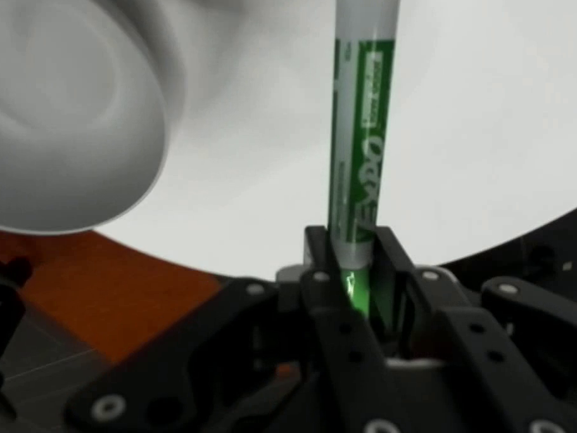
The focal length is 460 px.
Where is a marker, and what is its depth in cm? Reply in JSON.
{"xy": [367, 9], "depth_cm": 12.3}
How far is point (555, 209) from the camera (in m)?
0.409
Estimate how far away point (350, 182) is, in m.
0.145
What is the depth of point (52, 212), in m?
0.310
